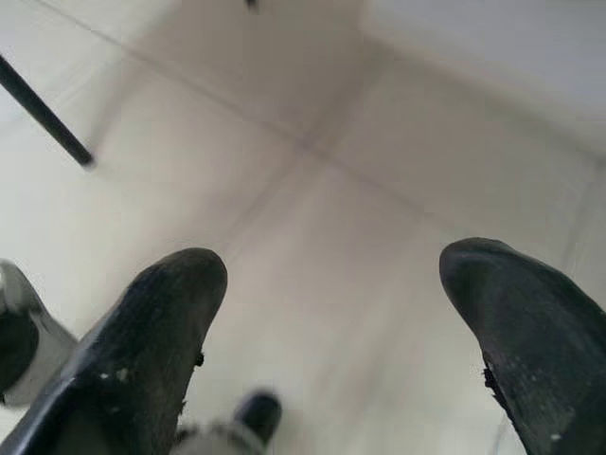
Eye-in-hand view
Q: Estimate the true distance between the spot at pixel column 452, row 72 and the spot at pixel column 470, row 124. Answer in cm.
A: 13.3 centimetres
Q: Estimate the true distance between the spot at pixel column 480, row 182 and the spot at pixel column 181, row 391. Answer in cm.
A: 87.2 centimetres
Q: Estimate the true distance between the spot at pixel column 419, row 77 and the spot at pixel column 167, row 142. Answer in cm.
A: 62.1 centimetres
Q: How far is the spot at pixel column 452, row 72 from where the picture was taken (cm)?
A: 90.2 centimetres
